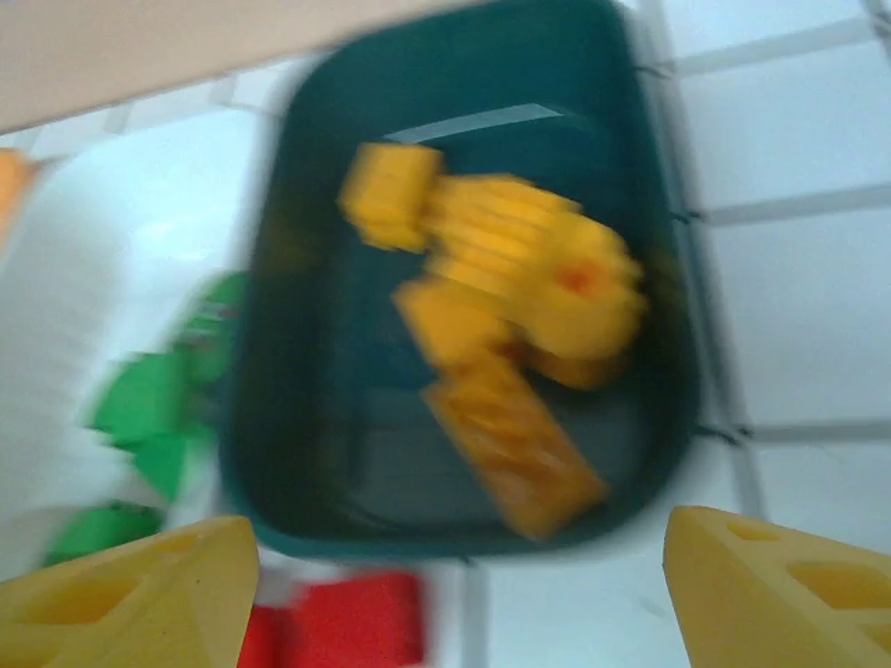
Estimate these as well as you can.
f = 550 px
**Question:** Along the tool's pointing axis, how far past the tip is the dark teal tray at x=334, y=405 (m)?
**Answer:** 0.141

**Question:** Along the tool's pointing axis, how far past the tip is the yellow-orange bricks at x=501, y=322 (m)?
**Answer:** 0.126

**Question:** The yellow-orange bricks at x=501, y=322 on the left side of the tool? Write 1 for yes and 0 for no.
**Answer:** 0

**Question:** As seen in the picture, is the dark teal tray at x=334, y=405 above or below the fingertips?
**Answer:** above

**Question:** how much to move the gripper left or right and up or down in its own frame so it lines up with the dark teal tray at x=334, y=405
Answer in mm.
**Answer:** left: 52, down: 65

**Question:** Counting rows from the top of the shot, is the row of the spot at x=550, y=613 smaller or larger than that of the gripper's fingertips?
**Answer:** larger

